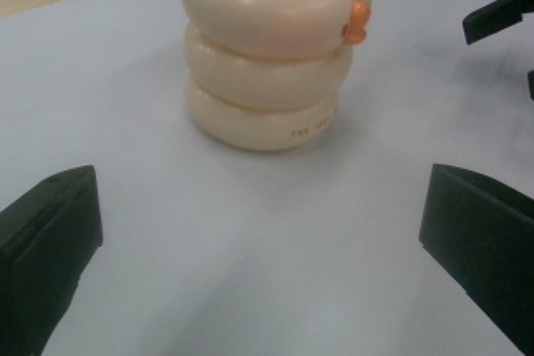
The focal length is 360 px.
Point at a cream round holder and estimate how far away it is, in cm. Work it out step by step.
Location: (267, 85)
Endpoints: (188, 62), (340, 83)
Apparent size = √((340 − 188)² + (83 − 62)²) = 153 px
Physical size ≈ 8.7 cm
Distance from the camera = focal length × physical size ÷ apparent size = 360 × 8.7 ÷ 153 = 20.5 cm
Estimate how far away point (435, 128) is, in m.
0.256
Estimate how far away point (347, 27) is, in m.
0.173
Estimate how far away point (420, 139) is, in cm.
24.6
